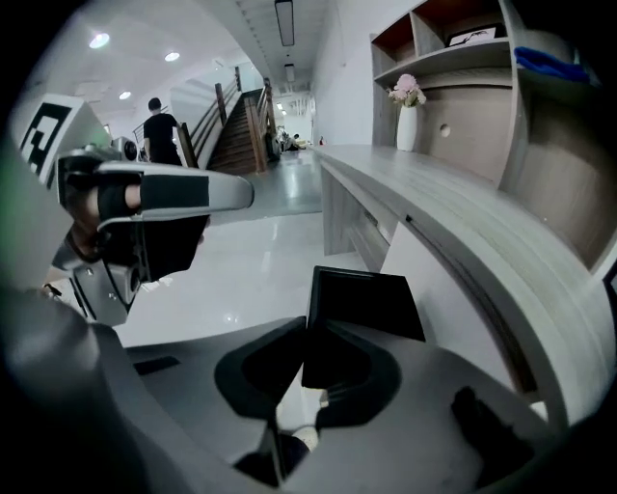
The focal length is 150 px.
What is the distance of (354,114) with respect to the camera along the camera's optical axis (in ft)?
3.46

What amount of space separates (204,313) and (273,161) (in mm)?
3402

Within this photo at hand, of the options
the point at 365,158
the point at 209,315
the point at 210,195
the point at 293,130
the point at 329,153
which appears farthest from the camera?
the point at 293,130

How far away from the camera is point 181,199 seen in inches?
2.56

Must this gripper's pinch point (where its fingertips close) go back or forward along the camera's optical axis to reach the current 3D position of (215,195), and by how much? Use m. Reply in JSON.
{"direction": "back", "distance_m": 0.026}

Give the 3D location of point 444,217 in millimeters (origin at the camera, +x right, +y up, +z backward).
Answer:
(90, 21, -78)

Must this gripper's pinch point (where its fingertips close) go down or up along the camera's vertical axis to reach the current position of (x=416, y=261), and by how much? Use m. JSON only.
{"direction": "up", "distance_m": 0.038}

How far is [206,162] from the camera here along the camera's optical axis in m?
2.46

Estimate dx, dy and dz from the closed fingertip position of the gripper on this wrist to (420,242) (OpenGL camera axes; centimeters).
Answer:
(11.4, 5.8, -1.8)

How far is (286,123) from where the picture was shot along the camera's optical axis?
3.68m

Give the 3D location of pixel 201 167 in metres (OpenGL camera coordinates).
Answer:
(-2.272, 1.655, -2.340)

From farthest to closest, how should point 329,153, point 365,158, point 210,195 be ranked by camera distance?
point 329,153
point 365,158
point 210,195

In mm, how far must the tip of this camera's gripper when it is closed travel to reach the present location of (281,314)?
731

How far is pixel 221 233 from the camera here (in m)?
1.02

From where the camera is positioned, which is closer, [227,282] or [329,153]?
[329,153]

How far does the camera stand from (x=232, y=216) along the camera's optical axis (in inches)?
41.88

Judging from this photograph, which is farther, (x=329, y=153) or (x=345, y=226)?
(x=345, y=226)

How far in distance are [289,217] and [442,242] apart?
98.2 cm

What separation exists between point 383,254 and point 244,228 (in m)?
0.93

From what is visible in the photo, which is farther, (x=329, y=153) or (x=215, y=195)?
(x=329, y=153)

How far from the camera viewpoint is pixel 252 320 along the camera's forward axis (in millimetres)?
719

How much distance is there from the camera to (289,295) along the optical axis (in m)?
0.83

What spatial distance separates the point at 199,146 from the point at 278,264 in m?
3.28

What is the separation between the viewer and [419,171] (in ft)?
0.60

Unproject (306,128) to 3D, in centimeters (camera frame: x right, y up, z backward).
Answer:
(-20.6, 383.0, -391.1)

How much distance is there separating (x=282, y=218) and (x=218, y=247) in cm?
62.7

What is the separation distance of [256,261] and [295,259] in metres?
0.29
